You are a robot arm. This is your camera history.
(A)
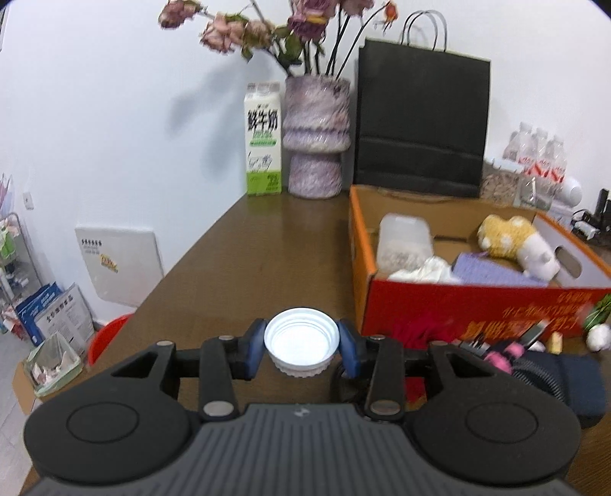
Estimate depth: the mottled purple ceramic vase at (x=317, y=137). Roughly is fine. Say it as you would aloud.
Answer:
forty-nine centimetres
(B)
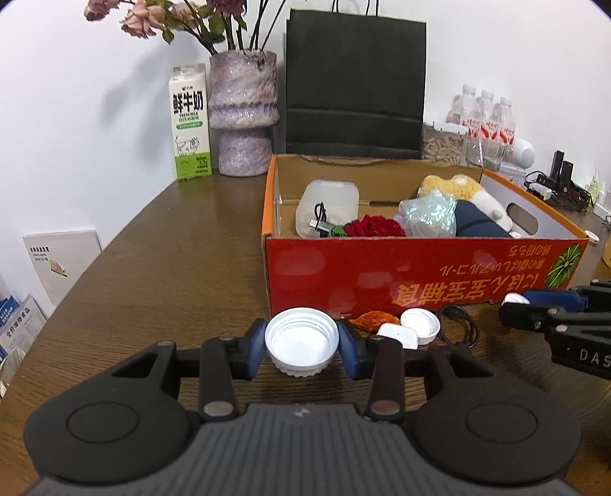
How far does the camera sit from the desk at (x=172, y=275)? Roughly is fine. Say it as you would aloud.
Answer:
twenty-six centimetres
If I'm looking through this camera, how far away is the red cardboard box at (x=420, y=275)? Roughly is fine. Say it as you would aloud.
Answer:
eighteen centimetres
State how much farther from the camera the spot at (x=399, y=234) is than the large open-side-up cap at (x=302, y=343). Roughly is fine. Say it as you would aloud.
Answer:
nine centimetres
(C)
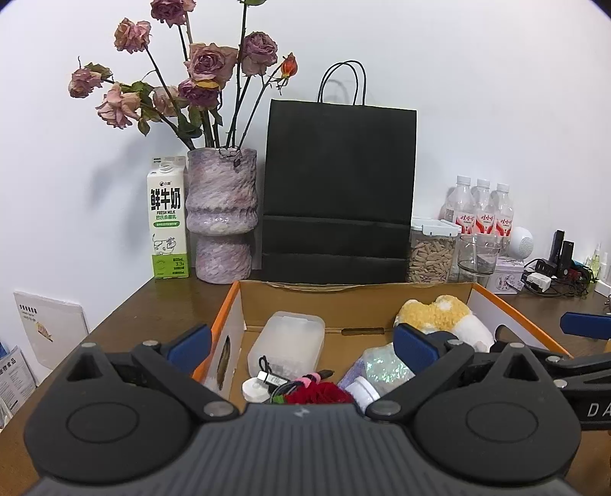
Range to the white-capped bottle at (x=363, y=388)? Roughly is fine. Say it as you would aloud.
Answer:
twenty centimetres
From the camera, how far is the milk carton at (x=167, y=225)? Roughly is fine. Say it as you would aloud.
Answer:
forty-nine centimetres
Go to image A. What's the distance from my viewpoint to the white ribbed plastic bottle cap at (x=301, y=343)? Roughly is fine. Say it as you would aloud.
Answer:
thirteen centimetres
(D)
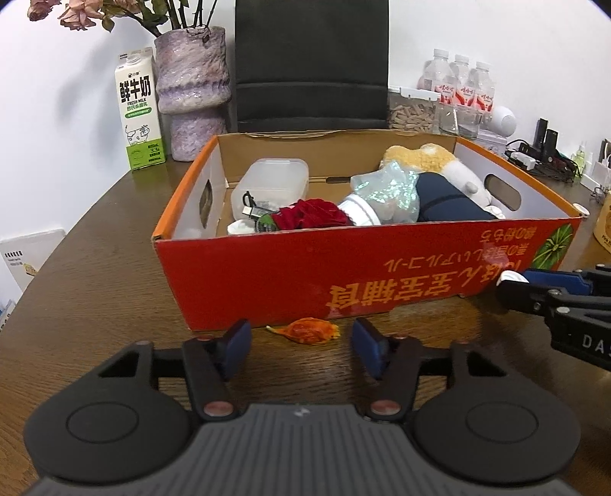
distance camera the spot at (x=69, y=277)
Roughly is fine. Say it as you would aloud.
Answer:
twenty-one centimetres
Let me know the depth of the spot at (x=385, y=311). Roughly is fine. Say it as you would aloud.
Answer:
eighteen centimetres
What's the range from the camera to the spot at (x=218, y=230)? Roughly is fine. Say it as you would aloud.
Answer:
twenty-seven centimetres
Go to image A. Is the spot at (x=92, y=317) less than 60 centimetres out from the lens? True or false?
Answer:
false
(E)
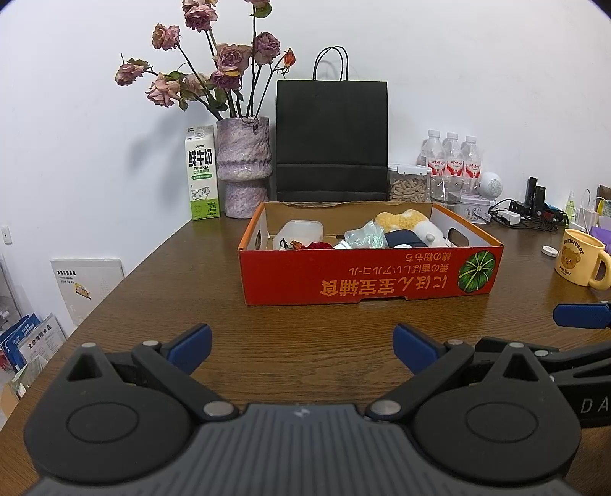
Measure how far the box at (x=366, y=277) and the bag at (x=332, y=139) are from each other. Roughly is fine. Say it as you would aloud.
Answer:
forty-one centimetres
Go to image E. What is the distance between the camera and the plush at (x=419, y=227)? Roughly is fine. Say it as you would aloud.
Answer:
forty-five centimetres
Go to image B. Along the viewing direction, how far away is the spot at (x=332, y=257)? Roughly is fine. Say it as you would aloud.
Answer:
seventeen centimetres
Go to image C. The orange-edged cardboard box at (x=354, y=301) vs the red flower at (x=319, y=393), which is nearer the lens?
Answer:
the red flower
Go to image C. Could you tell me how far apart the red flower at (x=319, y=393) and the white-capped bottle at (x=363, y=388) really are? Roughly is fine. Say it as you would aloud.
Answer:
three centimetres
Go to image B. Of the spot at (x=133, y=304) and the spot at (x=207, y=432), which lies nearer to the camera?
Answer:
the spot at (x=207, y=432)
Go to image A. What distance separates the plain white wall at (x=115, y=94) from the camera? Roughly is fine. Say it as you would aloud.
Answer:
sixty centimetres
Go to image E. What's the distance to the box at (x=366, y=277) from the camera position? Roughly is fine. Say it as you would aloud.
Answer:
thirty-one centimetres
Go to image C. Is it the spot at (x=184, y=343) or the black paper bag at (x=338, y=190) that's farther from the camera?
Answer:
the black paper bag at (x=338, y=190)
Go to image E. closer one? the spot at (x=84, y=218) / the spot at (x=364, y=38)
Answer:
the spot at (x=364, y=38)
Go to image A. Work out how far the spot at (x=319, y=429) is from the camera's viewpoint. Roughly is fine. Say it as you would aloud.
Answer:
five centimetres
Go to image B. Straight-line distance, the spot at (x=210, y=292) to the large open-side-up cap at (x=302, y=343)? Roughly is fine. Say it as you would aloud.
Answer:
thirteen centimetres
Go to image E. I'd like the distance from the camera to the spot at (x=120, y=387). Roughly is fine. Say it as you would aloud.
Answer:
six centimetres
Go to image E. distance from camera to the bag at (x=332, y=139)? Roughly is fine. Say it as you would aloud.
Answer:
sixty-one centimetres
